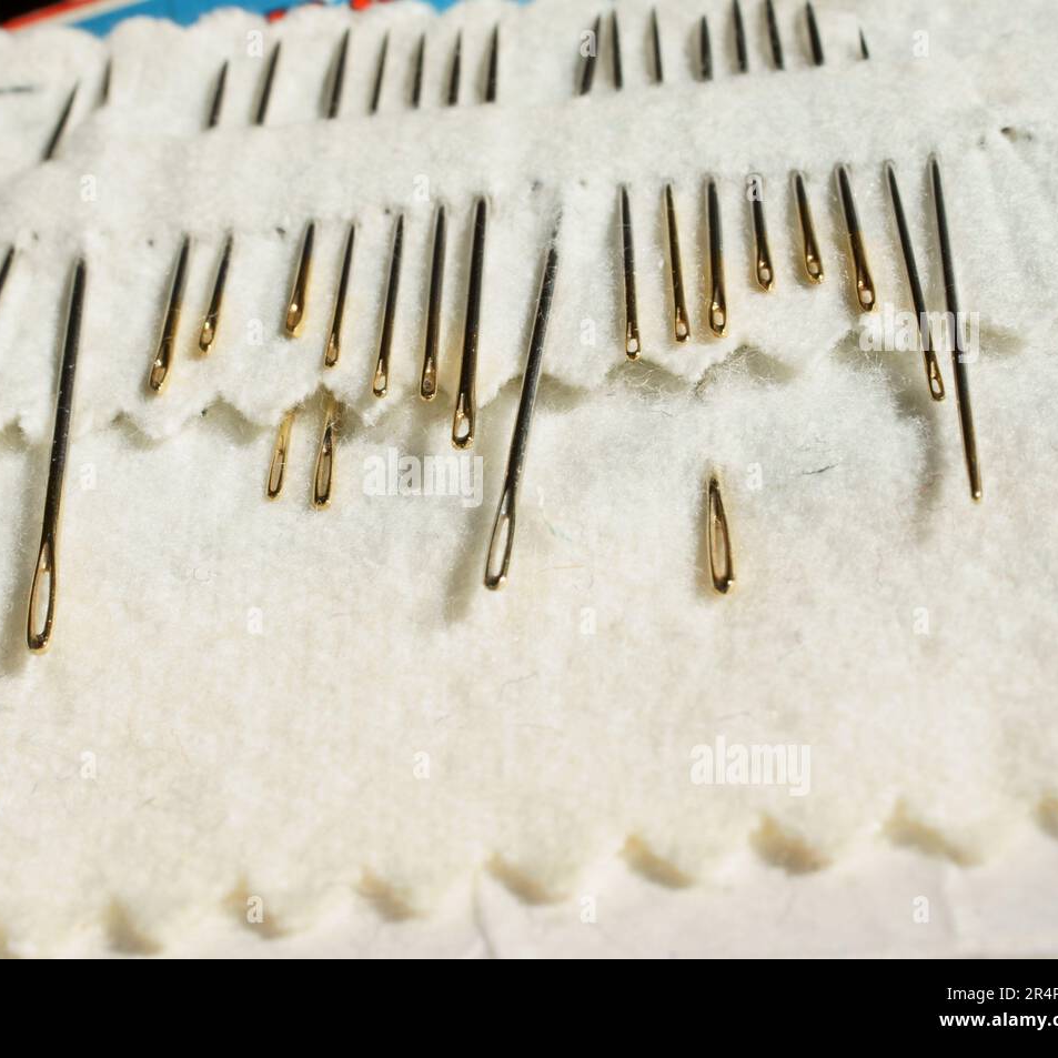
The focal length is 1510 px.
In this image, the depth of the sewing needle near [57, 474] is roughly 9.9 cm.
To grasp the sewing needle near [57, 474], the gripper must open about 0.1 cm.
